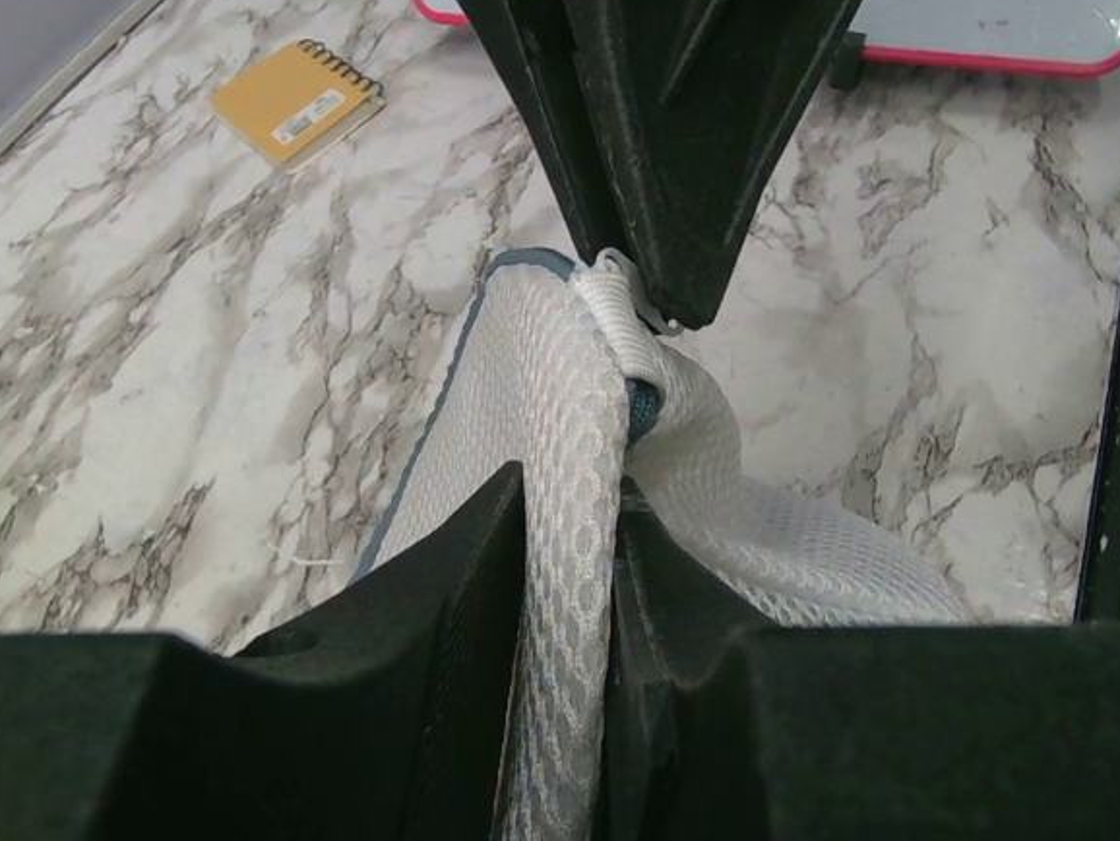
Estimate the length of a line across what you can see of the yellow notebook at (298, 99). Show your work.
True span ≈ 8.5 cm
Edges: (245, 138), (349, 64)
Span in pixels = √((349 - 245)² + (138 - 64)²) = 128 px
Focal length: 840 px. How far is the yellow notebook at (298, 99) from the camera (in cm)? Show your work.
Distance = focal length · true span / span in pixels = 840 · 8.5 / 128 = 55.8 cm
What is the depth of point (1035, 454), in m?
0.349
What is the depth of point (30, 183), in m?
0.567
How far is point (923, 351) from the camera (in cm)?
38.4
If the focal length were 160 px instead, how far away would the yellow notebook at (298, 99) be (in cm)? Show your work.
Distance = focal length · true span / span in pixels = 160 · 8.5 / 128 = 10.6 cm
